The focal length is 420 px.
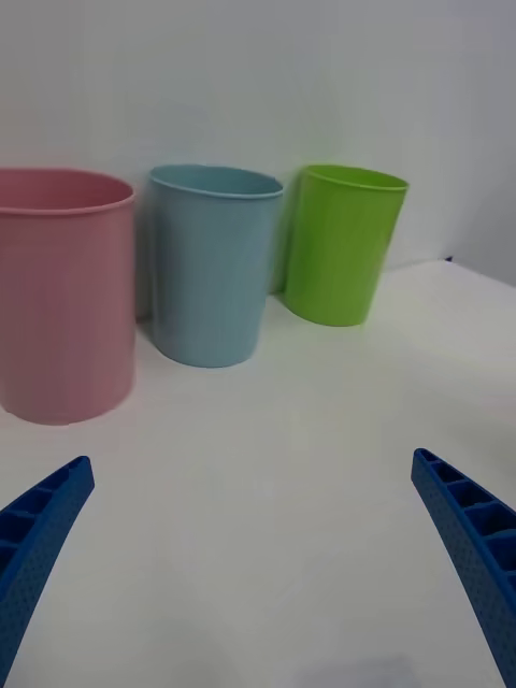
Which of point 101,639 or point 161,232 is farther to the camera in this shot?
point 161,232

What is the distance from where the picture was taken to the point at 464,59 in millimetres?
736

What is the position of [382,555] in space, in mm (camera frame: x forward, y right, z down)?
(351, 105, 175)

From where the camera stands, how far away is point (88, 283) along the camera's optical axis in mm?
375

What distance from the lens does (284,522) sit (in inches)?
14.61

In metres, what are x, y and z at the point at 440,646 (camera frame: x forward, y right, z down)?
(0.293, 0.129, 0.210)

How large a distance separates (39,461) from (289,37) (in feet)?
1.93

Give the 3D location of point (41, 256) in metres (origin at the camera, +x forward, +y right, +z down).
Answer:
(0.342, -0.175, -0.073)

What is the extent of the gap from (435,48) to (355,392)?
59.3 cm

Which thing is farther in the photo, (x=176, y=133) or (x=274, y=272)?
(x=274, y=272)

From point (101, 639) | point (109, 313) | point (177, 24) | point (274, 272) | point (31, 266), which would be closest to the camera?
point (101, 639)

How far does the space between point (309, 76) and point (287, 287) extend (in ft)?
1.02

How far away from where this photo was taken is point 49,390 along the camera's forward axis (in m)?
0.41

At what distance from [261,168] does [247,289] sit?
0.727ft

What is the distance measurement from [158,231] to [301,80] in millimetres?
312

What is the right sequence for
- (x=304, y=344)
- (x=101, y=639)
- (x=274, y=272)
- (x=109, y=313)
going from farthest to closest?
(x=274, y=272) → (x=304, y=344) → (x=109, y=313) → (x=101, y=639)

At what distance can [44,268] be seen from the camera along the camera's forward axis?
0.35 meters

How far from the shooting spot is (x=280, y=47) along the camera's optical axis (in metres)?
0.55

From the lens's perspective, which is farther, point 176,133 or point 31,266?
point 176,133

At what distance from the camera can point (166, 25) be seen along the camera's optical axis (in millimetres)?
463

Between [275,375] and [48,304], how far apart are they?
292mm

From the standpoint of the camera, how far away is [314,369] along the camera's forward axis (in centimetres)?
58.2

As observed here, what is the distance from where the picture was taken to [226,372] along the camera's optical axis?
0.55 meters
